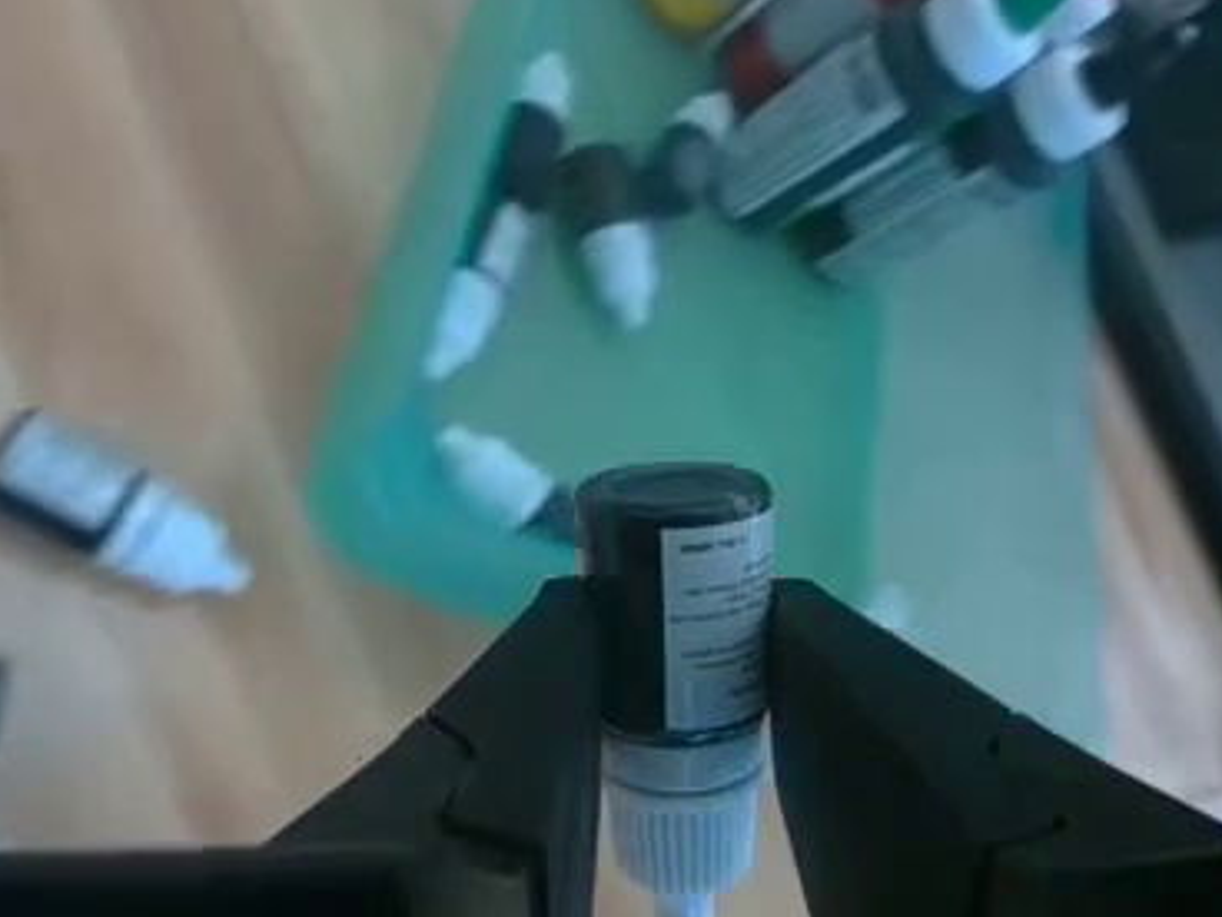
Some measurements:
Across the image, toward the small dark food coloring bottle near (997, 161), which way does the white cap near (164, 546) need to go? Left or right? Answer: Right
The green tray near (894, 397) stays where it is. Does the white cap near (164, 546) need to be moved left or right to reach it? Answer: Right
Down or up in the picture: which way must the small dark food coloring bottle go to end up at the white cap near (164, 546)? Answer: Down
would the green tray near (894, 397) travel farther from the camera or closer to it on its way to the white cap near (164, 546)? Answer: Closer
